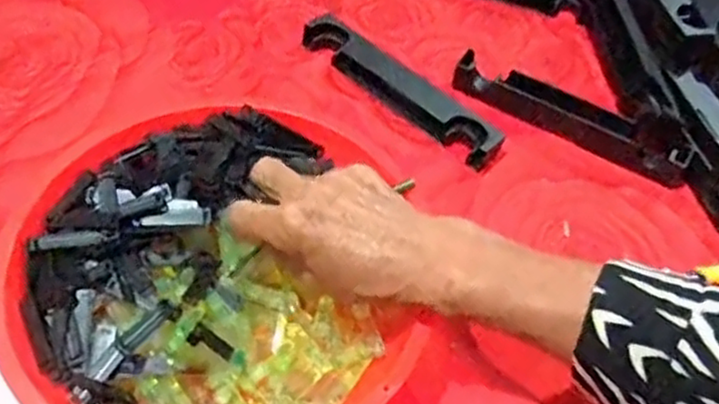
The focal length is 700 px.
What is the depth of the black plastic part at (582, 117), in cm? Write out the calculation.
Edges: (455, 68), (684, 168)
True span ≈ 20.1 cm
Span in pixels = √((684 - 455)² + (168 - 68)²) = 250 px
Distance from the camera = focal length × true span / span in pixels = 700 × 20.1 / 250 = 56.3 cm
